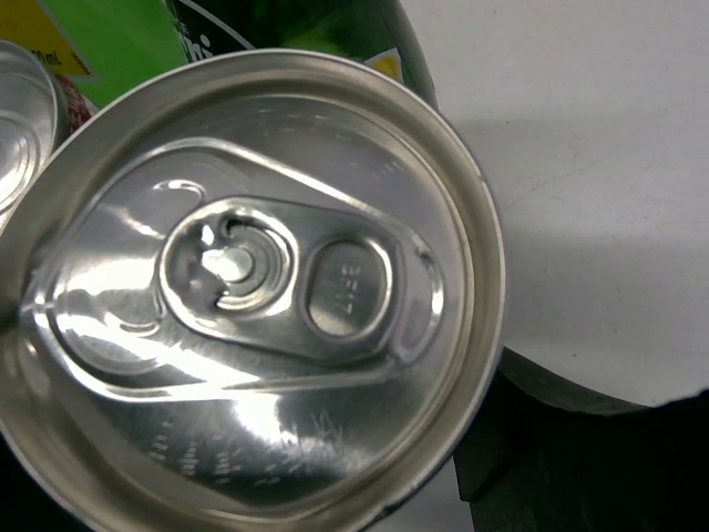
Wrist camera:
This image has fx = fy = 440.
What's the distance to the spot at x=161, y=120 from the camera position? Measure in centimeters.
The camera is 8.0 centimeters from the spot at x=161, y=120.
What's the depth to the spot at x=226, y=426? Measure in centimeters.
It's roughly 7.0 centimeters from the lens.
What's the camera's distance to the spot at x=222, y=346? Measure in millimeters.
Close to 71 millimeters.
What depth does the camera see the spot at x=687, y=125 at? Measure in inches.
7.5 inches.
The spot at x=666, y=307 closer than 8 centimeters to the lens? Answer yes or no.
no
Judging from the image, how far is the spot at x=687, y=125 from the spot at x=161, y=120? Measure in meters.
Roughly 0.216 meters in a straight line.
